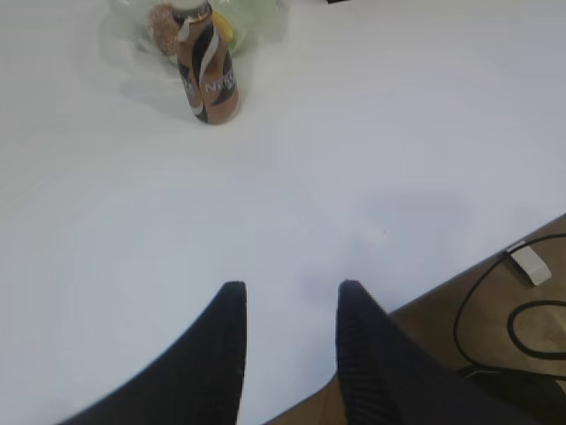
Input: Depth to the point at [118, 219], please.
Output: 45.4 cm
Input: How far does the camera sit from the point at [145, 73]?
Output: 56.1 cm
Input: Say which is more distant from the camera: the point at [151, 70] or the point at [324, 178].
Output: The point at [151, 70]
Input: am i right that the point at [375, 344] is further from camera than the point at [125, 111]
Output: No
Input: Please determine how far apart the point at [151, 70] and the point at [125, 111] are.
Output: 7.1 cm
Input: Distance between the point at [375, 344] and the point at [370, 290] please
Output: 33.2 cm
Input: What depth would a depth sensor at the camera report for the point at [370, 290]?
Output: 40.5 cm
